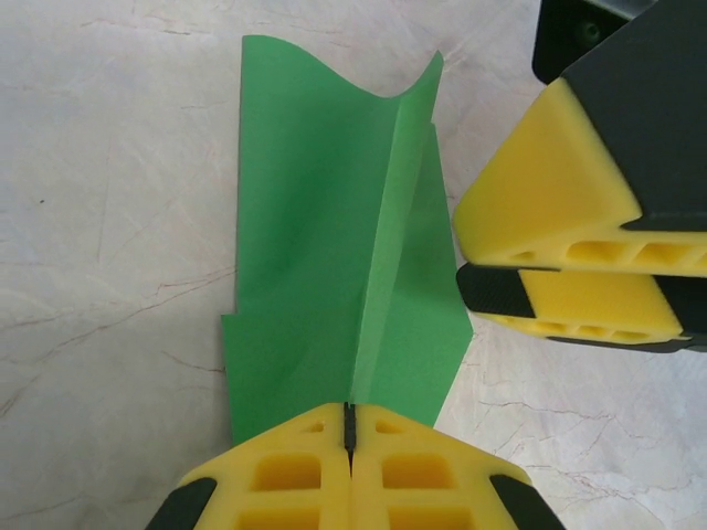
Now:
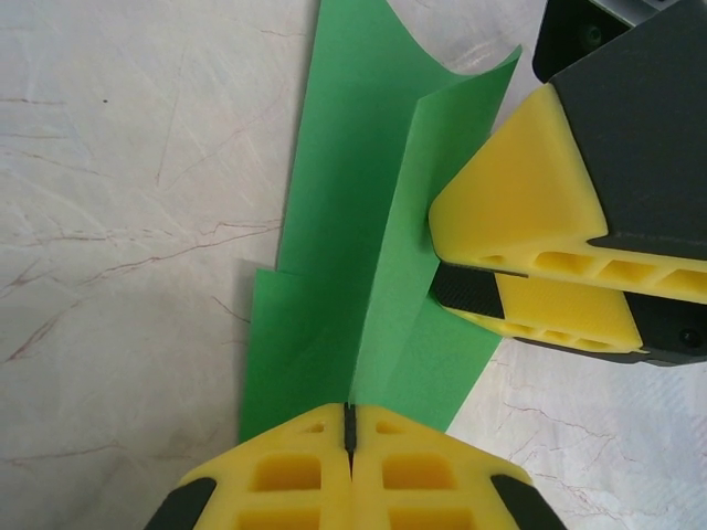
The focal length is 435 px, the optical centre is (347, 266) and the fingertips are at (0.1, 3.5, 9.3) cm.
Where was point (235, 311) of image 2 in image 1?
[186, 360]
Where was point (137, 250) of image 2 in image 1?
[85, 323]
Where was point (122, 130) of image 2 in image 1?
[60, 223]
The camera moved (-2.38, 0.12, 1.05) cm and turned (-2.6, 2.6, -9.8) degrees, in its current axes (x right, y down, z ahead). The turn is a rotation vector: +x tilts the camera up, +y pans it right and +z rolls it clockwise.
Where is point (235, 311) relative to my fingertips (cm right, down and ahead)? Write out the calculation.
Same point in image 1: (186, 360)
Lens distortion: small
Without the rotation = (186, 360) rotated by (2.6, -2.6, 9.8) degrees = (152, 311)
Disparity in x = 152 - 235 = -83 px
Pixels from centre = 152 - 347 = -195 px
Depth = (focal length * move right - pixels from centre * move ahead) / disparity = (435 * (-2.38) - (-195) * 1.05) / (-83) = (-1035.3 - (-204.75)) / (-83) = -830.55 / (-83) = 10.0 cm
Right of the camera = (x - centre x) * depth / focal length = (235 - 347) * 10.0 / 435 = -2.6 cm
Down from the camera = (y - centre y) * depth / focal length = (311 - 266) * 10.0 / 435 = 1.0 cm
From the fingertips = (right, down, depth) - fingertips = (-2.6, 1.0, 10.0) - (0.1, 3.5, 9.3) = (-2.7, -2.5, 0.7) cm
Is that point where the fingertips would close? no
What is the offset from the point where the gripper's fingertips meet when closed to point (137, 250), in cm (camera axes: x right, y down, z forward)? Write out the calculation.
Same point in image 1: (85, 323)
Lens distortion: small
Without the rotation = (85, 323) rotated by (2.6, -2.6, 9.8) degrees = (54, 256)
Disparity in x = 54 - 137 = -83 px
Pixels from centre = 54 - 347 = -293 px
Depth = (focal length * move right - pixels from centre * move ahead) / disparity = (435 * (-2.38) - (-293) * 1.05) / (-83) = (-1035.3 - (-307.65)) / (-83) = -727.65 / (-83) = 8.8 cm
Right of the camera = (x - centre x) * depth / focal length = (137 - 347) * 8.8 / 435 = -4.2 cm
Down from the camera = (y - centre y) * depth / focal length = (250 - 266) * 8.8 / 435 = -0.3 cm
From the fingertips = (right, down, depth) - fingertips = (-4.2, -0.3, 8.8) - (0.1, 3.5, 9.3) = (-4.3, -3.8, -0.5) cm
Is that point where the fingertips would close? no
